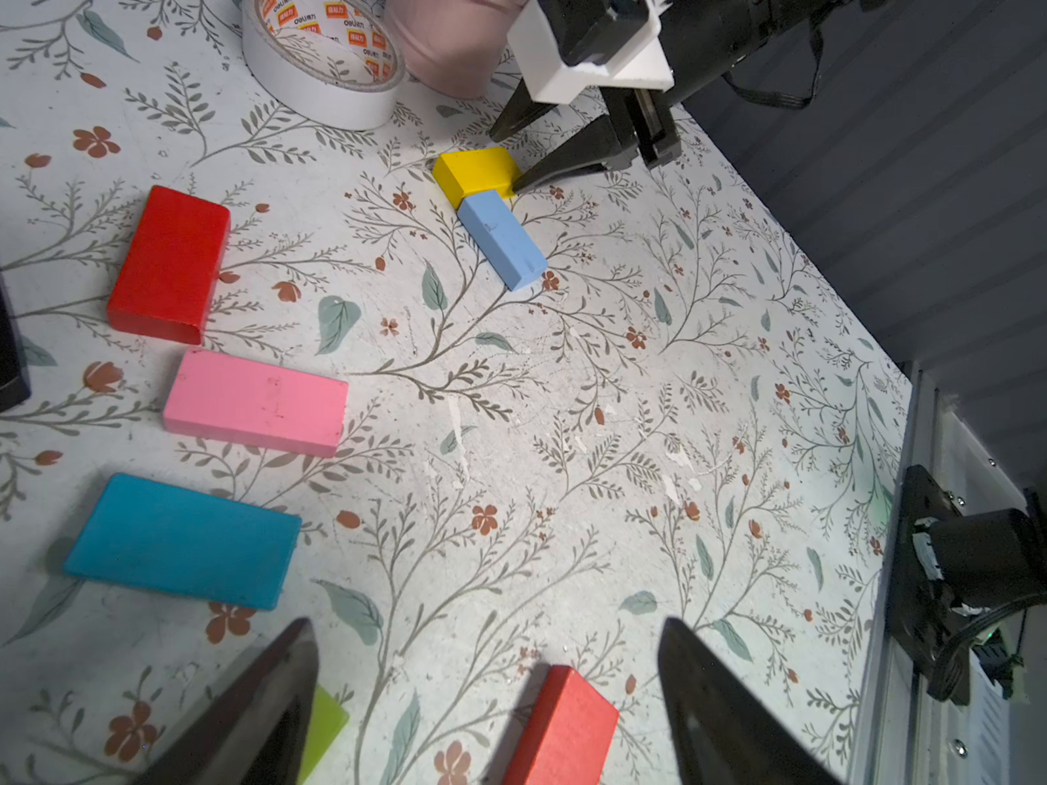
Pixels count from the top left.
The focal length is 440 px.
the pink block at pixel (256, 403) real width (cm): 3
which farther the lime green block at pixel (324, 723) or the red block at pixel (169, 265): red block
distance camera to the teal block at pixel (180, 540) (cm): 14
depth of the pink block at pixel (256, 403) (cm): 17
the red block at pixel (169, 265) tip-to-tip length (cm): 6
